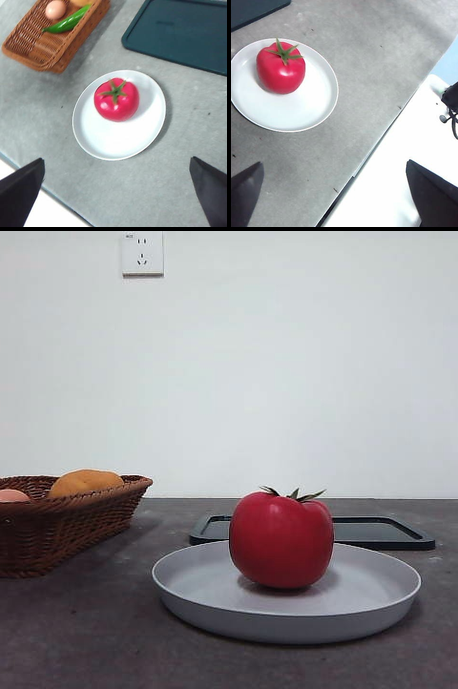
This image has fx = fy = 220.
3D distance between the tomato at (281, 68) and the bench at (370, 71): 8.6 in
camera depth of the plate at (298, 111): 14.7 in
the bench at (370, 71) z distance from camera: 18.9 in
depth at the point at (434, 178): 3.9 in
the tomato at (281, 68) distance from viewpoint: 12.8 in
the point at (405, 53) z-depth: 21.5 in
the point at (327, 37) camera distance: 18.8 in
